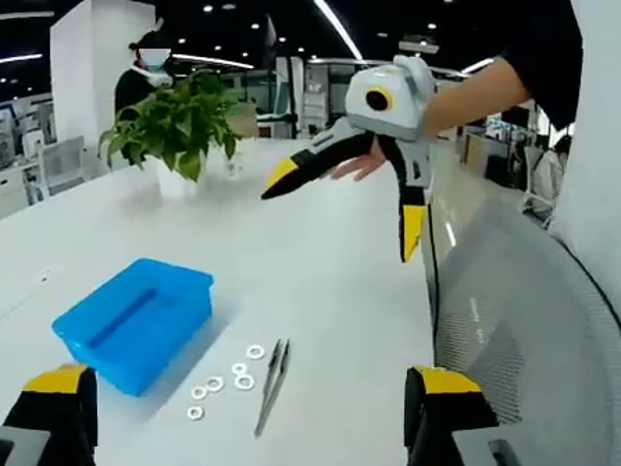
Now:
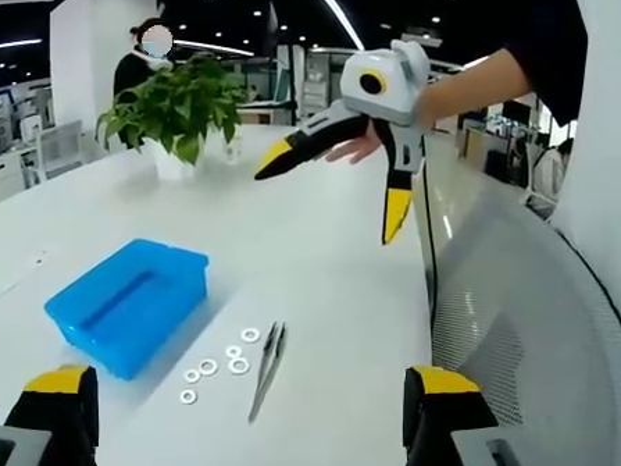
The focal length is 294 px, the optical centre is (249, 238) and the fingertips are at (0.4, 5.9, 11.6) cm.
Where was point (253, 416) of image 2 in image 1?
[259, 431]
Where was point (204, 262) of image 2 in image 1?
[209, 281]
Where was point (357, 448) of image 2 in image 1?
[360, 460]
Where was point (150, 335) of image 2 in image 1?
[156, 353]
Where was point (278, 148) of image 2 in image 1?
[284, 166]
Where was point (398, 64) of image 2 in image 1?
[403, 80]
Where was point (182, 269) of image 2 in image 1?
[187, 287]
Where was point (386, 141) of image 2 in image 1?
[393, 157]
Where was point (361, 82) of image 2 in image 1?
[367, 99]
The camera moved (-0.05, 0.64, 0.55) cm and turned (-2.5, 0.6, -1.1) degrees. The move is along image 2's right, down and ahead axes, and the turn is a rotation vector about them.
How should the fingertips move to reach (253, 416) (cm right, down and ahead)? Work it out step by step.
In image 1: (259, 431)
Lens distortion: too large to triangulate
Estimated depth ≈ 21.3 cm
Right of the camera ≈ 0.4 cm
Down from the camera ≈ 14.8 cm
From the fingertips = (right, down, depth) - fingertips = (0.4, 14.8, 21.3) - (0.4, 5.9, 11.6) = (0.0, 8.9, 9.7) cm
Between the fingers? no
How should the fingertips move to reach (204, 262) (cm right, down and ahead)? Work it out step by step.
In image 1: (209, 281)
Lens distortion: small
With the camera's turn undone = (209, 281) rotated by (2.5, -0.6, 1.1) degrees = (205, 267)
Parallax in y = 267 - 262 = 5 px, too small to triangulate
Estimated depth ≈ 33.6 cm
Right of the camera = (x - centre x) * depth / focal length = (204 - 249) * 33.6 / 294 = -5.1 cm
Down from the camera = (y - centre y) * depth / focal length = (262 - 238) * 33.6 / 294 = 2.7 cm
From the fingertips = (right, down, depth) - fingertips = (-5.1, 2.7, 33.6) - (0.4, 5.9, 11.6) = (-5.5, -3.2, 22.0) cm
Between the fingers? no
